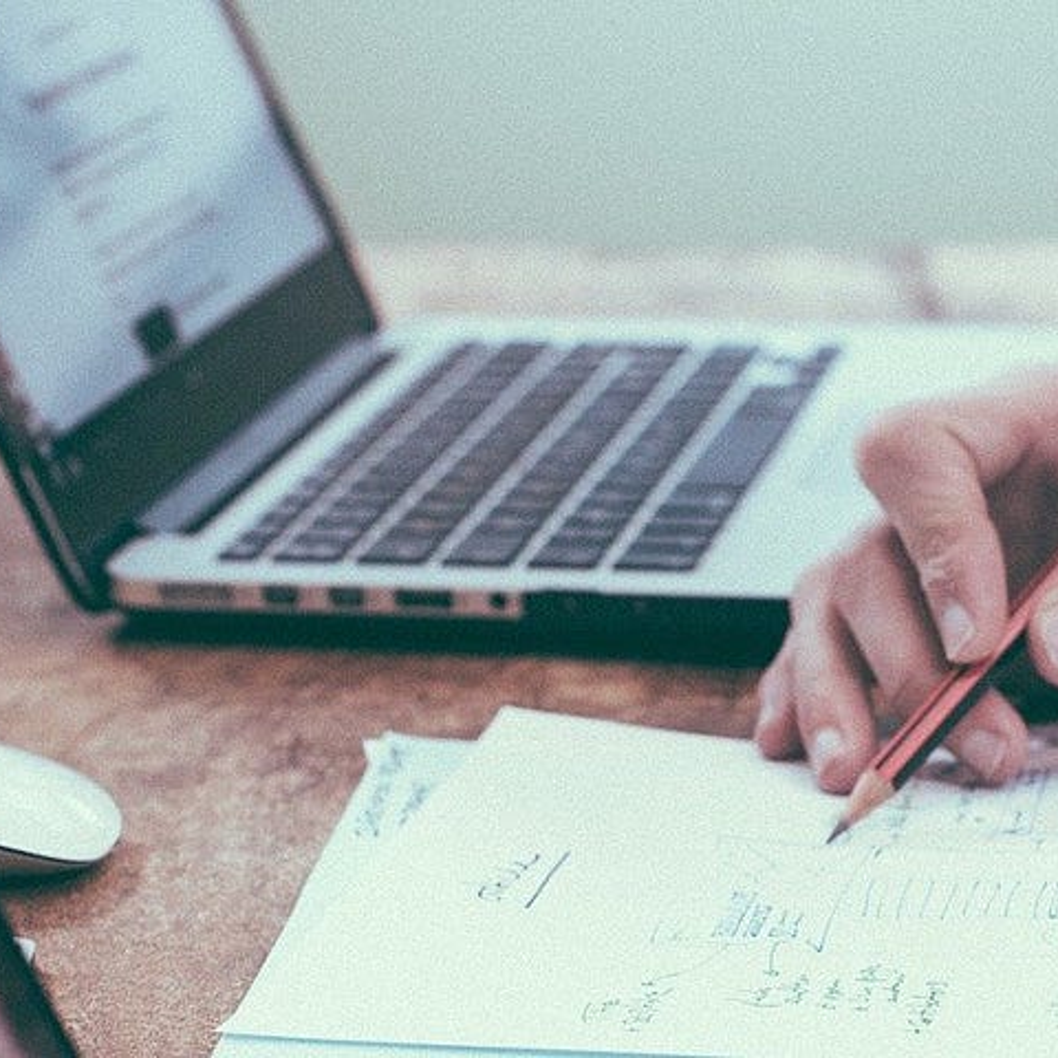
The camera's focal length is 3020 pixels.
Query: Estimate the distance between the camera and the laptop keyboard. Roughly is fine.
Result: Looks like 86 centimetres.
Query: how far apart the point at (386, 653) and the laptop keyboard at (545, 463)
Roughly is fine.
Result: About 10 centimetres.
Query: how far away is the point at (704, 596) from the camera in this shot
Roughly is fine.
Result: Roughly 76 centimetres.
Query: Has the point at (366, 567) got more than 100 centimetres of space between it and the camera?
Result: No
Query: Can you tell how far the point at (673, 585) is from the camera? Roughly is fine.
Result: 76 centimetres or so.
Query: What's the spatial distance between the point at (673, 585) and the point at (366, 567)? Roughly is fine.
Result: Estimated: 8 centimetres.
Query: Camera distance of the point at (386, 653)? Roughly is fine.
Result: Close to 78 centimetres.
